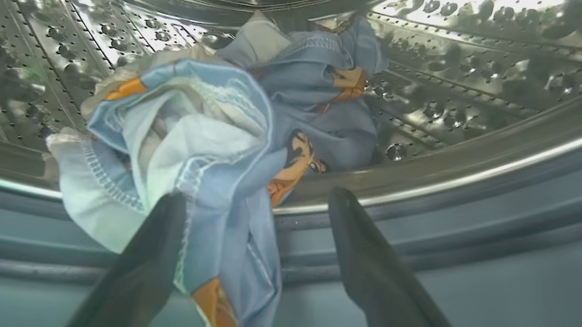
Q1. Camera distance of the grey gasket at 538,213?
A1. ~12.3 cm.

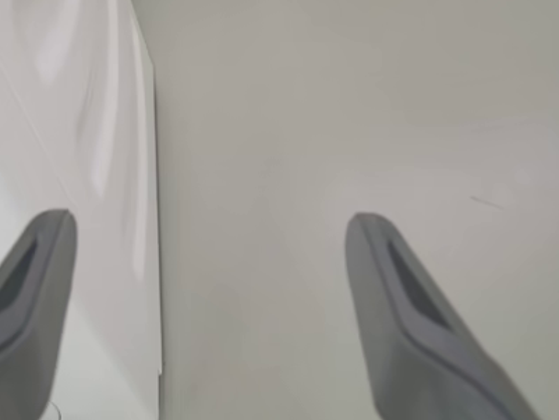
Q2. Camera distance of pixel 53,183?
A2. ~35.1 cm.

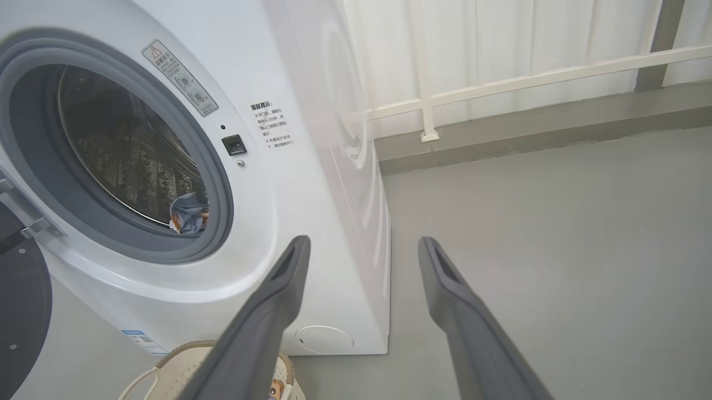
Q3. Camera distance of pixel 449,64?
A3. ~109.4 cm.

